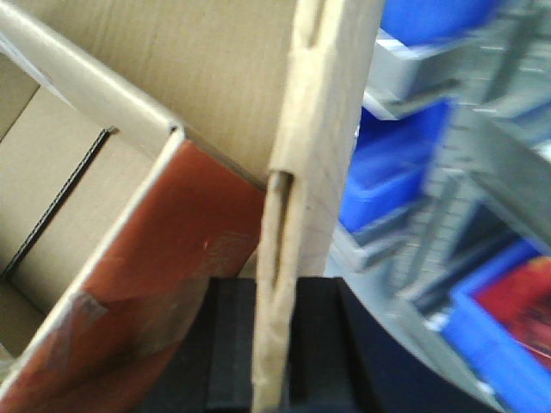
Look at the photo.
[request] Determine whether pixel <157, 31> or pixel <196, 244> is closer to the camera.
[reply] Depth-wise, of pixel <157, 31> and pixel <196, 244>, the nearer is pixel <196, 244>.
[request] Not the pixel distance, the real one: how far is pixel <100, 33> from the box near <199, 77>? In cm, please.
[reply] The estimated distance from the box near <199, 77> to pixel <100, 33> is 8.7 centimetres.
[request] How far does the camera sit from pixel <3, 186>? In cm, please.
[reply] The range from the camera to pixel <3, 186> is 33.0 centimetres.
[request] Depth of pixel <219, 123> minus depth of pixel <256, 189>? In cm, please.
[reply] Measured from the camera, pixel <219, 123> sits behind pixel <256, 189> by 11.2 centimetres.
[request] between pixel <296, 316> and the box near <199, 77> which is further from camera
[reply] In terms of distance to the camera, between pixel <296, 316> and the box near <199, 77> the larger belongs to the box near <199, 77>.
